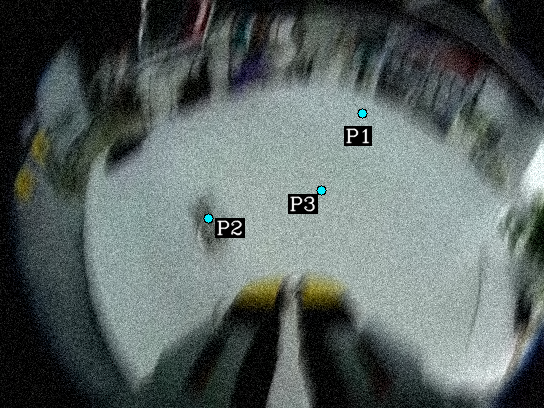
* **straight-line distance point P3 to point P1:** 39 centimetres
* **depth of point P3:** 25 centimetres
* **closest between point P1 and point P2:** point P2
